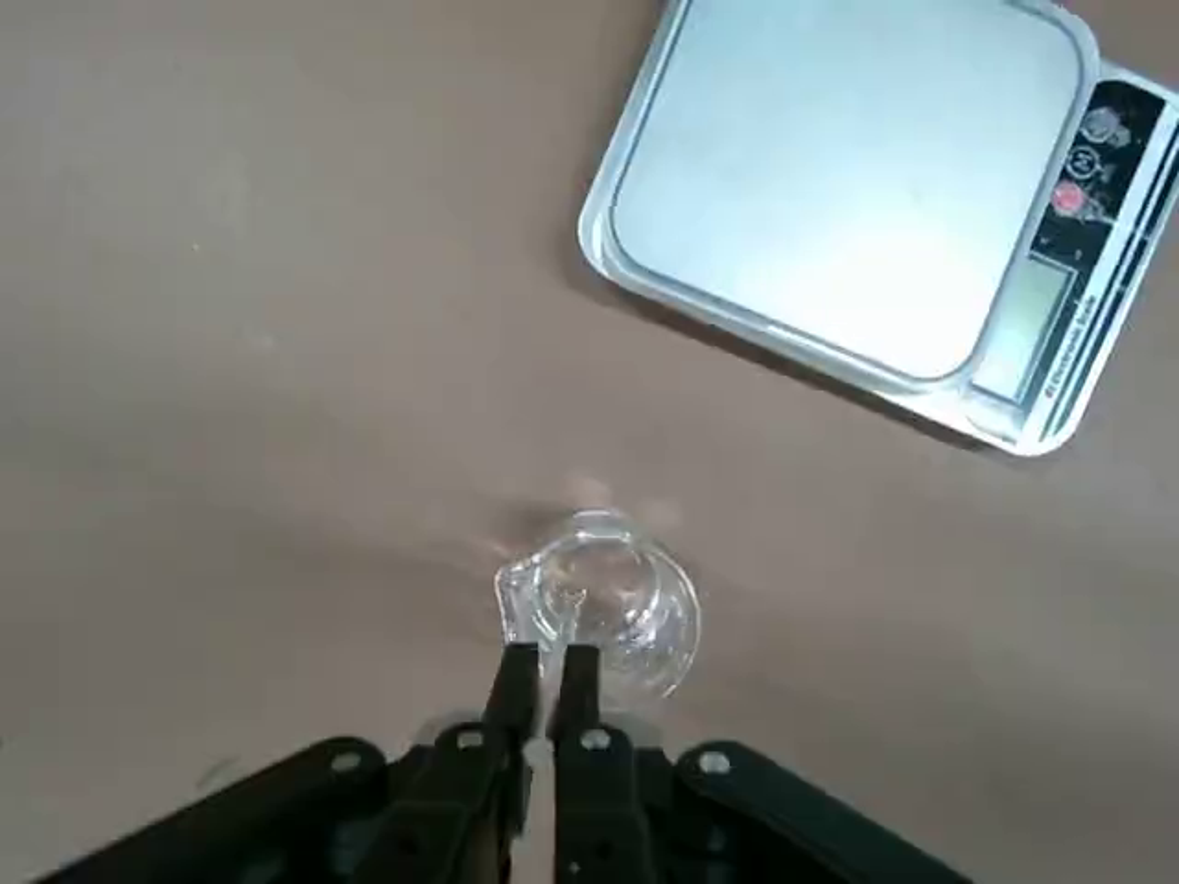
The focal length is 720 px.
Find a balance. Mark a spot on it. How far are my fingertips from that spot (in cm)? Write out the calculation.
Where the fingertips would meet: pixel (554, 684), depth ≈ 15.6 cm
Balance: pixel (910, 194), depth ≈ 24.8 cm
Forward = object depth - fingertip depth = 24.8 - 15.6 = 9.2 cm
Right of the fingertips ≈ 11.9 cm
Down from the fingertips ≈ -14.1 cm
Total distance = sqrt(forward^2 + right^2 + down^2) = sqrt(9.2^2 + 11.9^2 + (-14.1)^2) = 20.6 cm
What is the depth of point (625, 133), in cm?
25.0
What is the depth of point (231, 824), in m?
0.089
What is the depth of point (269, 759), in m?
0.287
